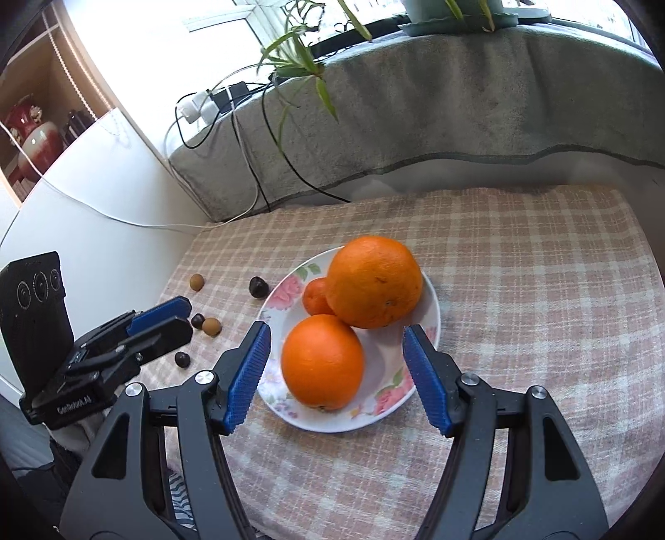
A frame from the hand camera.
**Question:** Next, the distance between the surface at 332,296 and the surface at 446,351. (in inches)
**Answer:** 4.2 inches

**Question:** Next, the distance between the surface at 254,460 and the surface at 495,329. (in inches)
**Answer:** 9.9 inches

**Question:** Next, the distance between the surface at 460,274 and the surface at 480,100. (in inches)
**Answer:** 7.2 inches

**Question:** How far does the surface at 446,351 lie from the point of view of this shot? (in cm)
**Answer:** 18.7 centimeters

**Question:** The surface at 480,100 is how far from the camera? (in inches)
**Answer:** 7.6 inches

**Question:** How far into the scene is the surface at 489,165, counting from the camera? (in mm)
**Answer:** 259 millimeters

